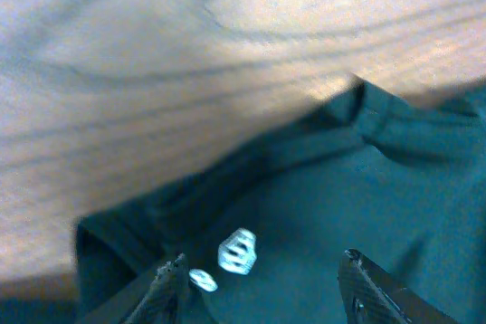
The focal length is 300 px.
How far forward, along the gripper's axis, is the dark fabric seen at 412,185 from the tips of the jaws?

The dark fabric seen at 412,185 is 2.3 inches ahead.

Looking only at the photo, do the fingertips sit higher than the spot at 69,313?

Yep.

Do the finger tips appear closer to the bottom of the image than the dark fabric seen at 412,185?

Yep.

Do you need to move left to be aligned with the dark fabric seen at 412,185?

Nope

